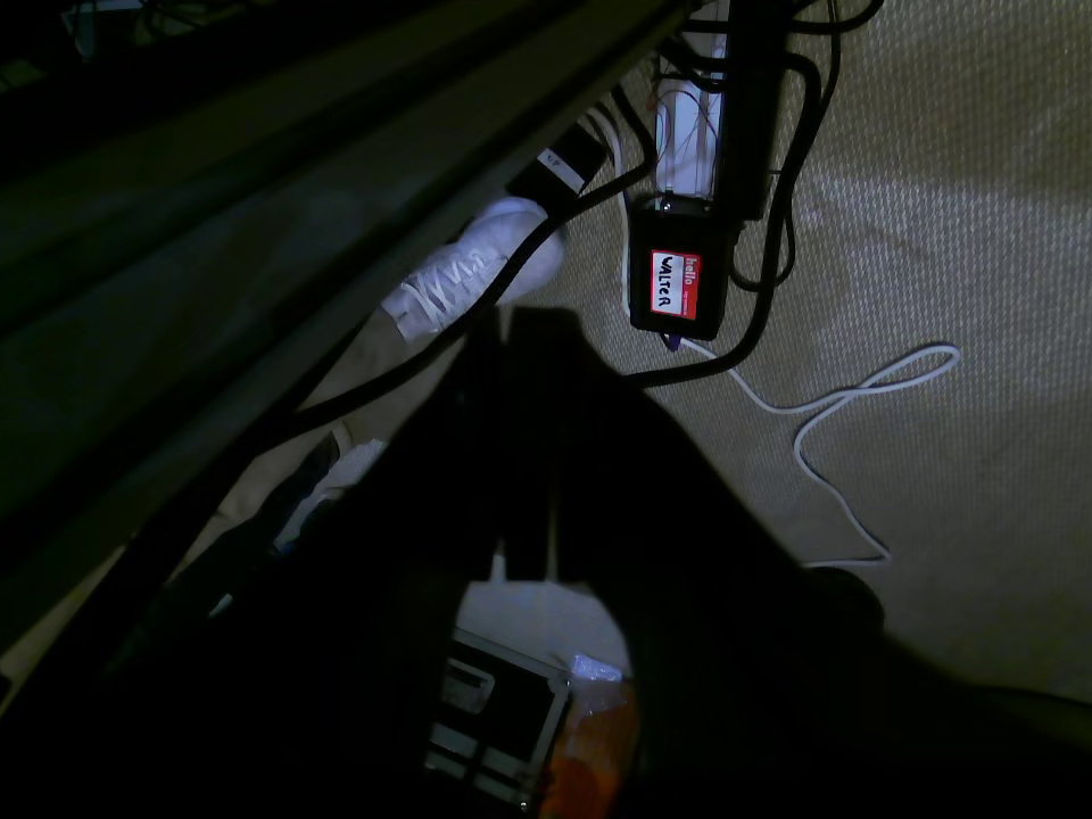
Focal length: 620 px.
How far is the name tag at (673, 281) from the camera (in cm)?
64.0
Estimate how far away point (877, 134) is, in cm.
57.5
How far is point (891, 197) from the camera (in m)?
0.604
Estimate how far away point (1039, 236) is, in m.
0.577
